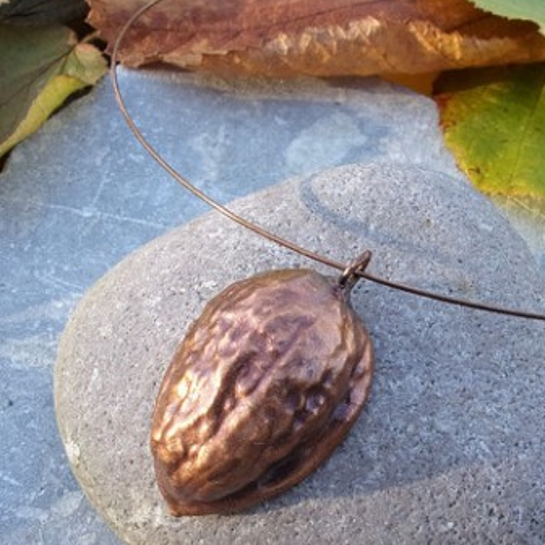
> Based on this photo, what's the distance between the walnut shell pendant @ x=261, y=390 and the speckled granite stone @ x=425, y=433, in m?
0.024m.
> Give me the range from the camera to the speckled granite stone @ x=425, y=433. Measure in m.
0.245m.
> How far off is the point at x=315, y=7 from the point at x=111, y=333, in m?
0.087m.
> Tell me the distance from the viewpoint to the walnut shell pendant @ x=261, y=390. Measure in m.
0.238m.
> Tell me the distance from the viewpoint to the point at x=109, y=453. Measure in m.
0.248m.
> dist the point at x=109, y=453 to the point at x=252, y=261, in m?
0.035m.
